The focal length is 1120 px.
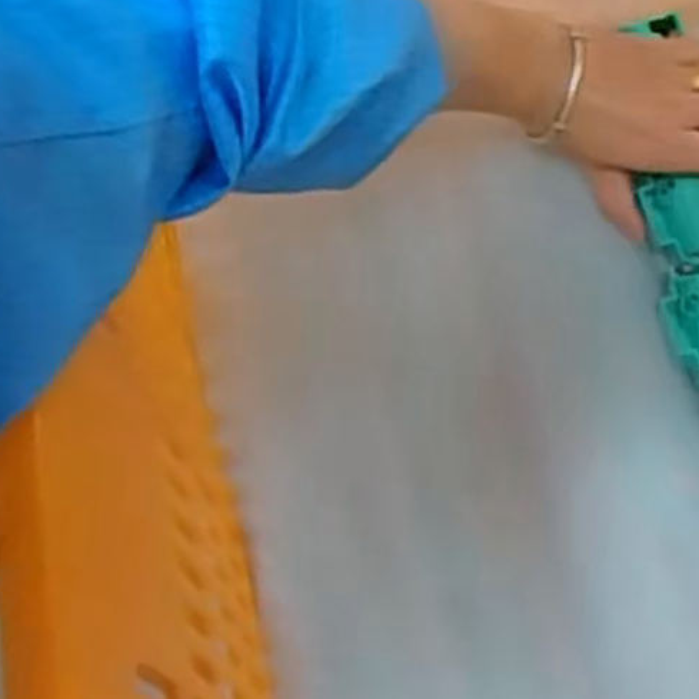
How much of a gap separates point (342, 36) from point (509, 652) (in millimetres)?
316

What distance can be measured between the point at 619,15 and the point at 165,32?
379 mm

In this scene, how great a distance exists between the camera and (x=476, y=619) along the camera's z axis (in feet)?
1.875

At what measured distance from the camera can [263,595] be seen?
22.89 inches

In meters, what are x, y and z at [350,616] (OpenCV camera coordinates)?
(0.001, 0.139, 0.577)

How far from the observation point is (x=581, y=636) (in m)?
0.559

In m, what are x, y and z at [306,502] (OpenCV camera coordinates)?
(-0.022, 0.081, 0.594)

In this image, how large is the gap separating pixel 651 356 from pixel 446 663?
0.687 feet

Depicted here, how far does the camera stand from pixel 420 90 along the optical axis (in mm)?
466

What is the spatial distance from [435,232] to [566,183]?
0.285 feet

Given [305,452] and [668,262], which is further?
[668,262]

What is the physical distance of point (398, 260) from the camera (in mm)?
617

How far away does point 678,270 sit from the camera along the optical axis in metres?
0.642

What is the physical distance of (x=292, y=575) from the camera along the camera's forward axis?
0.584m

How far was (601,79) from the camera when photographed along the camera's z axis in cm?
62.1

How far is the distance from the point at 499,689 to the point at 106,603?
10.77 inches

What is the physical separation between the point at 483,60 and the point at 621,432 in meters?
0.208

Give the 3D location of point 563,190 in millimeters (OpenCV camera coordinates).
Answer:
(124, -91, 647)

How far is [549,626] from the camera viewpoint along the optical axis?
56.4 centimetres
